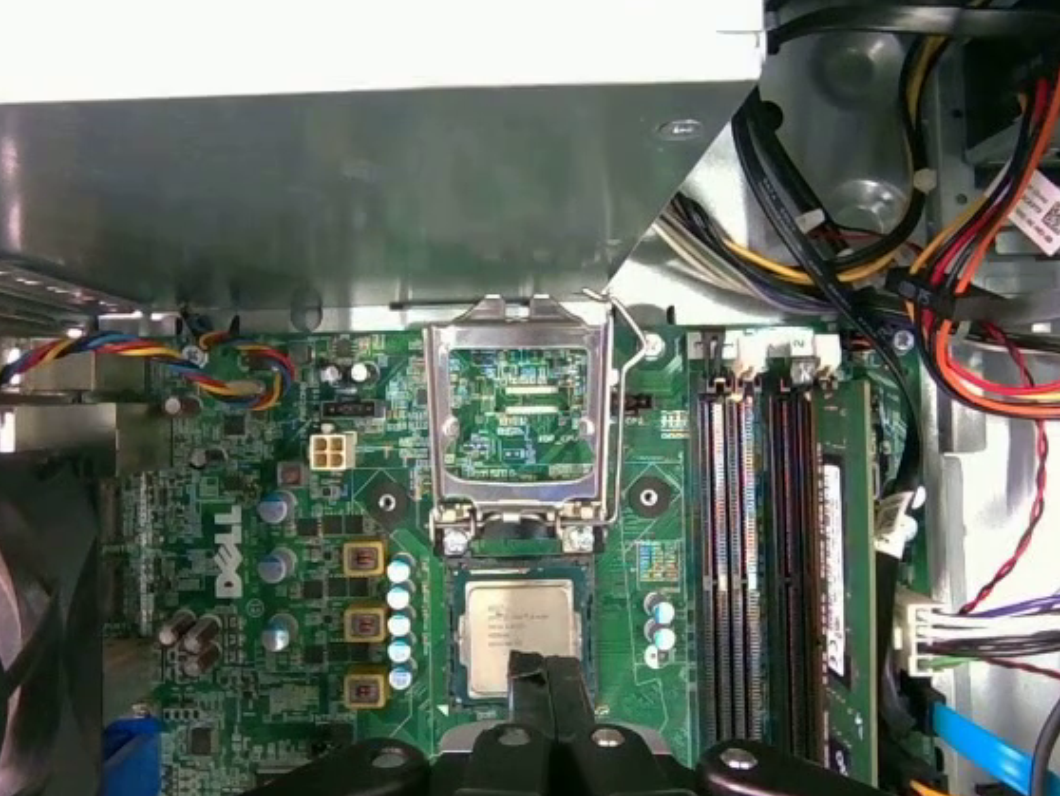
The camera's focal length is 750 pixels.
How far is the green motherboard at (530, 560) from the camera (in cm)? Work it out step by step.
Actual span ≈ 20.5 cm
Opposite edges: (117, 590), (869, 537)
Span in the image = √((869 − 117)² + (590 − 537)²) = 754 px
Distance = focal length × actual span / span in the image = 750 × 20.5 / 754 = 20.4 cm
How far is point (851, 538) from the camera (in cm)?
18.6
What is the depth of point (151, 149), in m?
0.093
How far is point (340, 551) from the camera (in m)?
0.217
